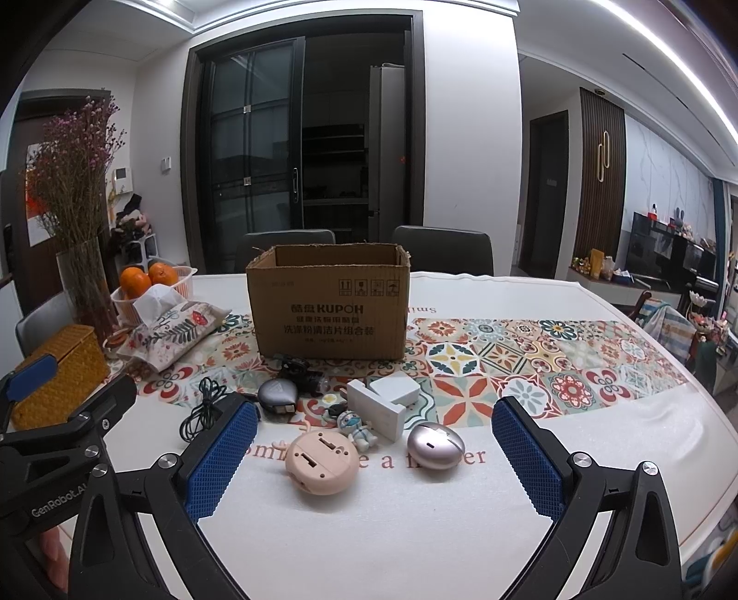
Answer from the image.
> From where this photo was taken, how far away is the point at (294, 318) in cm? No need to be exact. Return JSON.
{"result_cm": 39}
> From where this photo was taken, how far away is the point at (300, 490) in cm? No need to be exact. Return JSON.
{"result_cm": 23}
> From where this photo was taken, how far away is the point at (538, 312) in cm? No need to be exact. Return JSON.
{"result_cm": 60}
